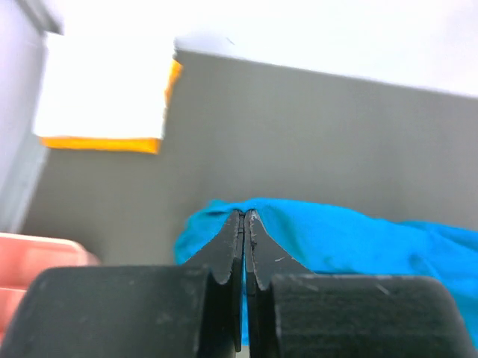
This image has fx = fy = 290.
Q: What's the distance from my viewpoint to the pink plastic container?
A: 410 millimeters
